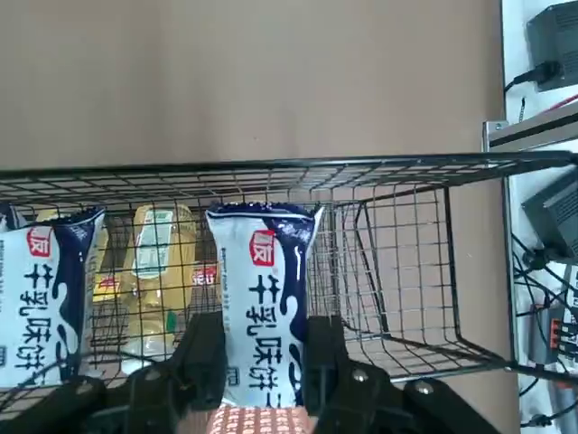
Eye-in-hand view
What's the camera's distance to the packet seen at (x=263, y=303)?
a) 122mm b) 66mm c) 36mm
a)
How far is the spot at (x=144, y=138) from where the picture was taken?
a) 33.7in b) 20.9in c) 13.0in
b)
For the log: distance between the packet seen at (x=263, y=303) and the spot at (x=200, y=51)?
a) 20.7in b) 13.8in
a)
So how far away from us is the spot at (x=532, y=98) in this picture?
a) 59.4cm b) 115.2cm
a)
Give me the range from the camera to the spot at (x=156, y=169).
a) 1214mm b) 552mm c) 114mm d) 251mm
c)
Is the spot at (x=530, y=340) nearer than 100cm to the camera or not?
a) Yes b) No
a)
